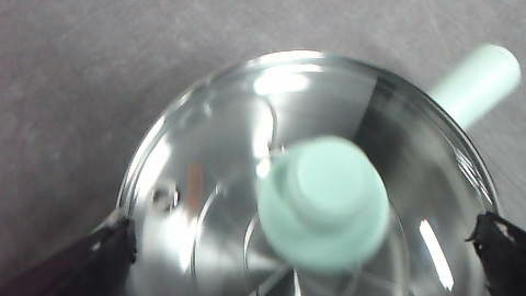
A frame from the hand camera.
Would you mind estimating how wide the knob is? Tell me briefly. Maybe 46 millimetres.
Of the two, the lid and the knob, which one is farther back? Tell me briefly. My answer is the lid.
